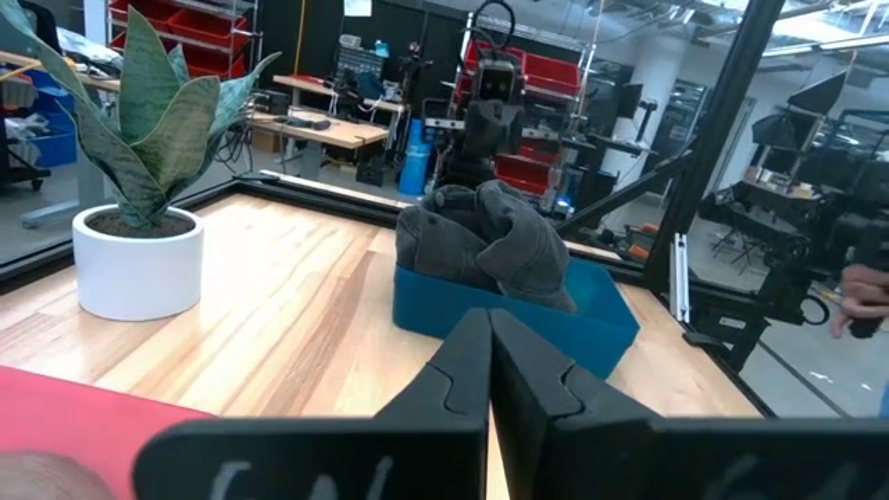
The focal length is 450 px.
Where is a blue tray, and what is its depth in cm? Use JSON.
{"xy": [593, 334], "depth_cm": 44.7}
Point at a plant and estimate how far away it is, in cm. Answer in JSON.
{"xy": [149, 146], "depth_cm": 33.8}
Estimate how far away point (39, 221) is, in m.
2.272
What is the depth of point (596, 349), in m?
0.453
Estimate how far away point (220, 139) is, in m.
0.396
